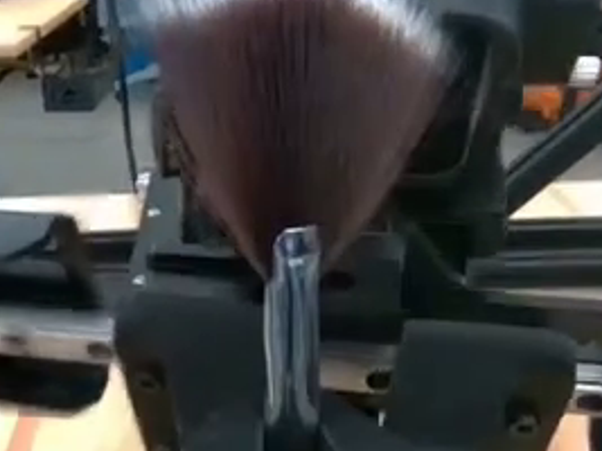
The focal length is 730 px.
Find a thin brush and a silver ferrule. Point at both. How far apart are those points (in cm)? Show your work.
Thin brush: at (303, 59), depth ~ 9.8 cm
Silver ferrule: at (289, 312), depth ~ 10.0 cm
Difference in the image plane ~ 3.4 cm
Depth difference = 10.0 - 9.8 = 0.2 cm
Straight-line distance = sqrt(difference in the image plane**2 + depth difference**2) = sqrt(3.4**2 + 0.2**2) = 3.4 cm
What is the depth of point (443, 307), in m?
0.140
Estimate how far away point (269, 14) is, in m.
0.095
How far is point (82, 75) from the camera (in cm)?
185.8
